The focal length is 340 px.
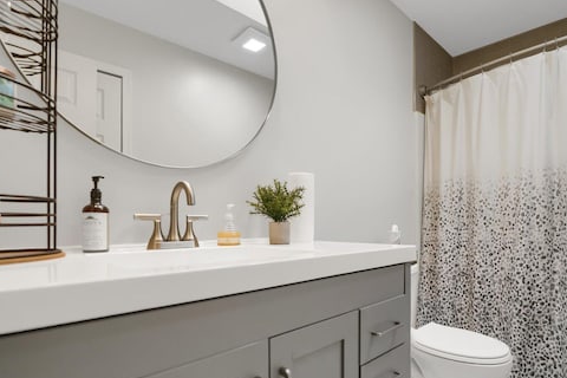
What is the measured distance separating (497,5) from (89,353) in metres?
2.68

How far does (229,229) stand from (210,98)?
1.58 ft

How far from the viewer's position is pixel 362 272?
0.91 meters

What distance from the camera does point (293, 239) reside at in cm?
134

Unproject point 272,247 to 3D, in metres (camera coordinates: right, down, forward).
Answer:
(-0.04, 0.21, 1.19)

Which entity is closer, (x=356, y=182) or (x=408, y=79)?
(x=356, y=182)

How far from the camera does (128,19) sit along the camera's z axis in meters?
1.08

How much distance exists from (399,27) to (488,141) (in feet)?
2.98

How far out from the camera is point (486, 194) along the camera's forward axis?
81.8 inches

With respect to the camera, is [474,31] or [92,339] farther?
[474,31]

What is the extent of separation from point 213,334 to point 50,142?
0.65 meters

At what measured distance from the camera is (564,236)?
69.5 inches

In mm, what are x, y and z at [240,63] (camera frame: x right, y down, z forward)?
(-162, -474, 1355)

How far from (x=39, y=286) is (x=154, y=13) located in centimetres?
99

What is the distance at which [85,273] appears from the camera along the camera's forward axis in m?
0.53

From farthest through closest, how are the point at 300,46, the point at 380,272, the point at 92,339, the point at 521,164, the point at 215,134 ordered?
the point at 521,164, the point at 300,46, the point at 215,134, the point at 380,272, the point at 92,339

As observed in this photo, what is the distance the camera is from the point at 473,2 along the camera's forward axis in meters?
2.14

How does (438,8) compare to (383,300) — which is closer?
(383,300)

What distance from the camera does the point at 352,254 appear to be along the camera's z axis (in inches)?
33.9

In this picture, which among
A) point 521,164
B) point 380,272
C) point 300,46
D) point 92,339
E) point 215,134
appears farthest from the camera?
point 521,164

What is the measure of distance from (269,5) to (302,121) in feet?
1.57

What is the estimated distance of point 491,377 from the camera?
1338 mm

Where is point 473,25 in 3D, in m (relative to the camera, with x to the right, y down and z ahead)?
(1.29, -1.10, 2.38)
